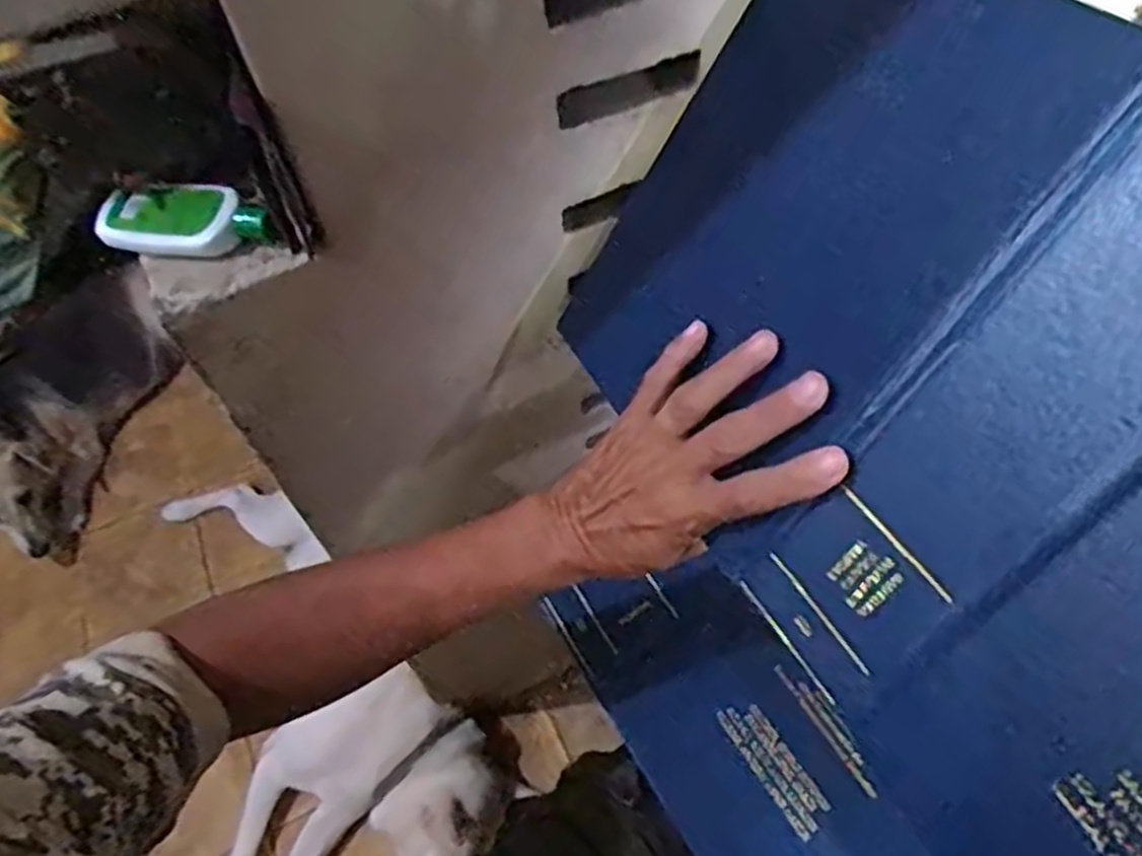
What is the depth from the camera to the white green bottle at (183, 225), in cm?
47.9
